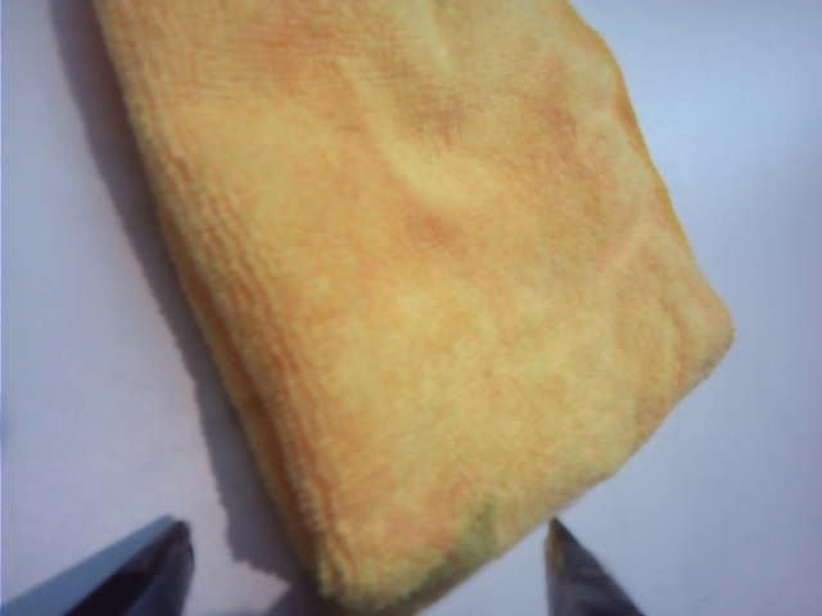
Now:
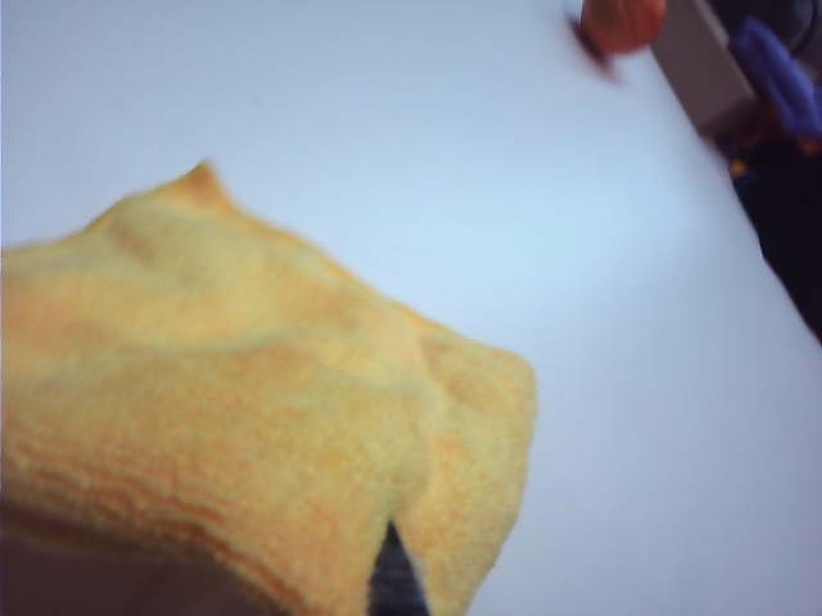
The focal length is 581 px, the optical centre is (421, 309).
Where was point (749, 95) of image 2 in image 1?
out of view
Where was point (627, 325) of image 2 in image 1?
[790, 151]
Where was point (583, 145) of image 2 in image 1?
out of view
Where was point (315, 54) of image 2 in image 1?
out of view
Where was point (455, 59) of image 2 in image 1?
out of view
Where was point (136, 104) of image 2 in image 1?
out of view
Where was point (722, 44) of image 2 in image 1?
out of view
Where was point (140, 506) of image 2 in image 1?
moved
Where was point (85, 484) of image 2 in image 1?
moved
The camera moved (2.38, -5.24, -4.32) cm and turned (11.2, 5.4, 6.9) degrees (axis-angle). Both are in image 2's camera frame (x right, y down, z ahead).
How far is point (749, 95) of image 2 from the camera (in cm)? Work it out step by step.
Match in image 1: out of view, so can't triangulate
Depth ≈ 66.3 cm
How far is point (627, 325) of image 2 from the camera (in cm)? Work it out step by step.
Match in image 1: (790, 151)
Lens distortion: small
With the camera's turn undone = (790, 151) rotated by (-11.2, -5.4, -6.9) degrees = (692, 237)
Disparity in y = 237 - 325 = -88 px
Pixels from centre = 237 - 309 = -72 px
Depth = (focal length * move down - pixels from centre * move ahead) / disparity = (581 * (-5.24) - (-72) * (-4.32)) / (-88) = (-3044.44 - 311.04) / (-88) = -3355.48 / (-88) = 38.1 cm
